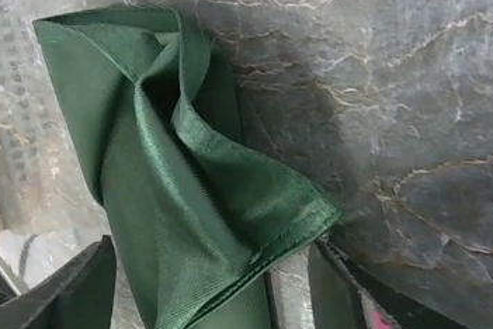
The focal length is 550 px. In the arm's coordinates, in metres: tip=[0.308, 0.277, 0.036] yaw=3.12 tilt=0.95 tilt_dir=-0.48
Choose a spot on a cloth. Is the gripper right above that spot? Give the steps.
Cloth: at (204, 211)
Going straight down, the gripper lands at: (212, 255)
Offset right in the picture ~ -0.001 m
Offset up in the picture ~ 0.014 m
Picture right, in the arm's axes = (cos(yaw), sin(yaw)) = (cos(3.12), sin(3.12)) = (-1.000, 0.022)
Picture up, in the arm's axes = (-sin(yaw), cos(yaw)) = (-0.022, -1.000)
Move = offset right * picture right + offset up * picture up = -0.001 * (-1.000, 0.022) + 0.014 * (-0.022, -1.000) = (0.001, -0.014) m
New position = tip + move = (0.308, 0.277) + (0.001, -0.014) = (0.309, 0.263) m
Length of the move = sqrt(0.001**2 + (-0.014)**2) = 0.014 m
Lined up (within 0.02 m)? 0.014 < 0.02, so yes
